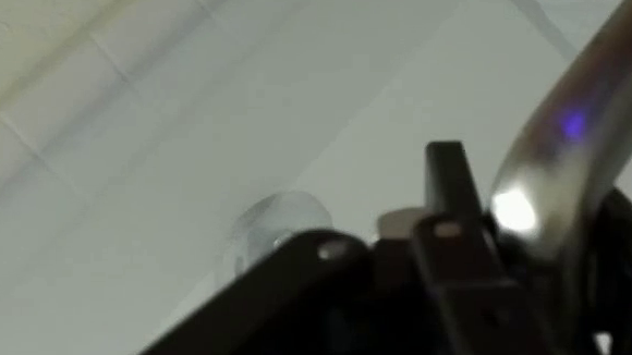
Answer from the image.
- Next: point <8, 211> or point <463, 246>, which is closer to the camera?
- point <463, 246>
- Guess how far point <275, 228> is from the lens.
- 96.6 centimeters
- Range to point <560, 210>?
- 12.9 centimeters
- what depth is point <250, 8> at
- 87.4 centimeters
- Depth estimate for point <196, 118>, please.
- 87.3 centimeters
